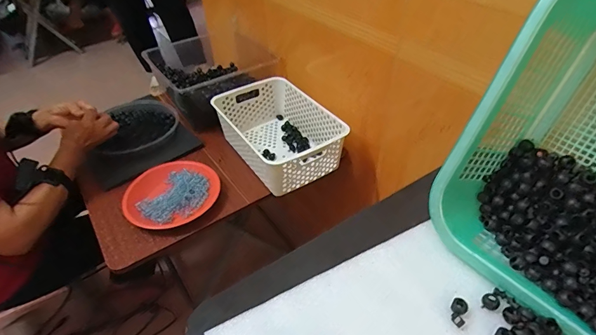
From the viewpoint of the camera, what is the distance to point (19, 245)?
702 mm

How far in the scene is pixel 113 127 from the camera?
0.860m

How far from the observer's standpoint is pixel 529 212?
1.301ft

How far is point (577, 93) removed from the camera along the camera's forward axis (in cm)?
39.0

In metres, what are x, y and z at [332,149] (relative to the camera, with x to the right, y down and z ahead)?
(0.074, -0.039, 0.787)

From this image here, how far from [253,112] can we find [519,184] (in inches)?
27.96

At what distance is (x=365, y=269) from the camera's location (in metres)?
0.396

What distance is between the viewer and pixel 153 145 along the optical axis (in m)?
0.907

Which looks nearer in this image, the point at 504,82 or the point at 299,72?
the point at 504,82

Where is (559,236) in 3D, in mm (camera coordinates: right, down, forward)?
(268, 70, 370)

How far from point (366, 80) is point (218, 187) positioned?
40.0 centimetres

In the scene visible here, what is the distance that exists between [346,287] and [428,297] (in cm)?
8.2

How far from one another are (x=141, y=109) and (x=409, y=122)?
0.732 meters

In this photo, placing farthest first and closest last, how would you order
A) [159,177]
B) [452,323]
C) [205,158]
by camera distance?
1. [205,158]
2. [159,177]
3. [452,323]

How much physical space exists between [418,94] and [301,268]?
1.721ft

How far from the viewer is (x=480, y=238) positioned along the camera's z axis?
40.8 centimetres

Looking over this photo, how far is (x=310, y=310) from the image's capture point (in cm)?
36.1

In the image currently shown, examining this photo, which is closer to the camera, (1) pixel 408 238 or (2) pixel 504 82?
(2) pixel 504 82

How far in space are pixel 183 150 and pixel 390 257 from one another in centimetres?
66.9

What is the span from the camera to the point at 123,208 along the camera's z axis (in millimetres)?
764

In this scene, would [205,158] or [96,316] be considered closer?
[205,158]

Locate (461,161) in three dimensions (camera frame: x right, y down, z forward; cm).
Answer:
(17.7, -0.7, 39.0)

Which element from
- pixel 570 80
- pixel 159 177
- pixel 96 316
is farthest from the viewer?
pixel 96 316
